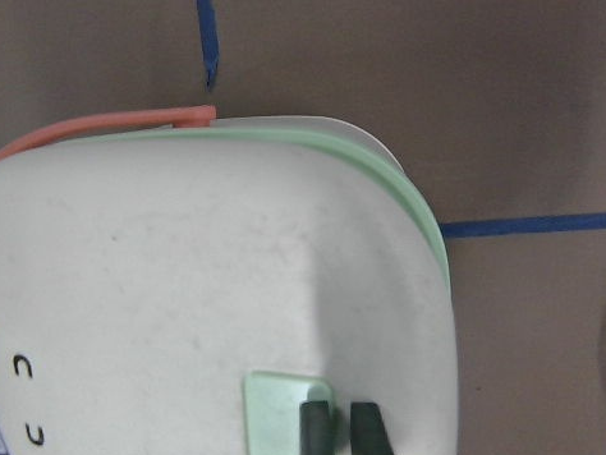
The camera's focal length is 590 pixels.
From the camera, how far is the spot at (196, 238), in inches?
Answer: Approximately 7.0 in.
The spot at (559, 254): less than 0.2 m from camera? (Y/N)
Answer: N
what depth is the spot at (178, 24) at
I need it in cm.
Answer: The camera is 34.4 cm from the spot at (178, 24).
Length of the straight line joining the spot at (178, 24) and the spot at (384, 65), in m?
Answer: I get 0.122 m.
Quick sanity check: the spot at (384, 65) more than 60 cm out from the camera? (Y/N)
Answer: N
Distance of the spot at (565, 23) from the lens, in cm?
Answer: Its depth is about 31.2 cm.
